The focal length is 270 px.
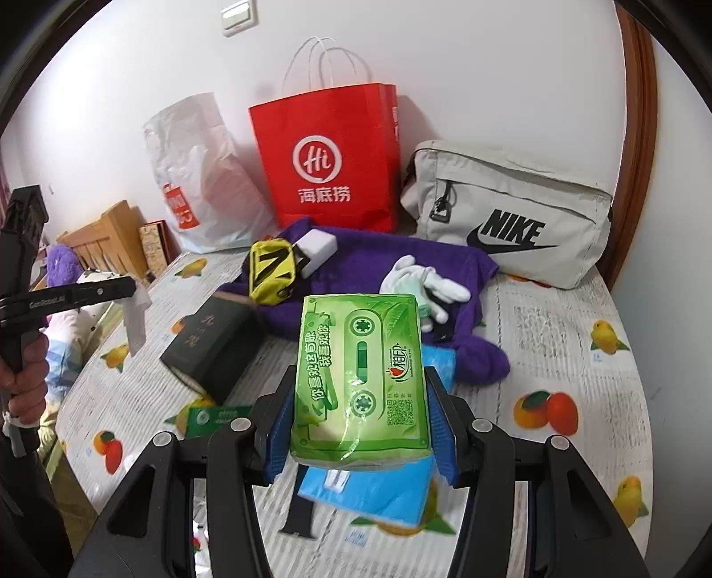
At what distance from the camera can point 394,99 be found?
370 millimetres

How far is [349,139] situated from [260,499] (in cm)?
47.0

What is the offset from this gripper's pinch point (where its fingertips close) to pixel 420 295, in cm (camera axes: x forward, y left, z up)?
(18.4, -6.6, 4.4)

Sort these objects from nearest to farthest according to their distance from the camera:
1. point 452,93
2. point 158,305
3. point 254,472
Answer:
point 254,472
point 452,93
point 158,305

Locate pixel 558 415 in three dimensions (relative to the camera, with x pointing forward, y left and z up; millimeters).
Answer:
(217, -207, -119)

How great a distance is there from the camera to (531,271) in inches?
14.07

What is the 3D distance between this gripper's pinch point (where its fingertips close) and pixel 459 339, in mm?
174

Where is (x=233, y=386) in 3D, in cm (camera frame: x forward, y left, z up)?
(28.8, 15.1, -9.9)

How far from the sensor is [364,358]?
10.6 cm

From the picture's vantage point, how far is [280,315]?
31.7cm

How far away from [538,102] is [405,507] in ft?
1.984

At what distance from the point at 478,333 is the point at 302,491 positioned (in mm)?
258

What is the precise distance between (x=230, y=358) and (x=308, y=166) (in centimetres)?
32.5

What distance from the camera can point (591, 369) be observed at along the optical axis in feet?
0.805

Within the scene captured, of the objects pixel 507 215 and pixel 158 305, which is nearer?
pixel 507 215

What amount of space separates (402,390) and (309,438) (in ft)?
0.128

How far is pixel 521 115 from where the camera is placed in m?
0.349

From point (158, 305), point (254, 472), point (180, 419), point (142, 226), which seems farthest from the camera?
point (142, 226)

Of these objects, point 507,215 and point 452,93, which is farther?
point 452,93

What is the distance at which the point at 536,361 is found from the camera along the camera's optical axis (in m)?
0.270

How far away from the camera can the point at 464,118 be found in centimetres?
39.0

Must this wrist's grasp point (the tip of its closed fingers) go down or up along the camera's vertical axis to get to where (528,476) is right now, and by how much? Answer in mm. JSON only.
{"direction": "down", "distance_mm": 16}

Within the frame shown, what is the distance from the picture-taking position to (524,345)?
0.949ft

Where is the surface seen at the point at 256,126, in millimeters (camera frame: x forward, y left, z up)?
(376, 183, 304)

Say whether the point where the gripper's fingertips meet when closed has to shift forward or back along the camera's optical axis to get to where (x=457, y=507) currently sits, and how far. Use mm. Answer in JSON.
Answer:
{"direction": "forward", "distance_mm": 46}

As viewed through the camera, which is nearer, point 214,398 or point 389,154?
point 214,398

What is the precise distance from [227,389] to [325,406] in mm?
234
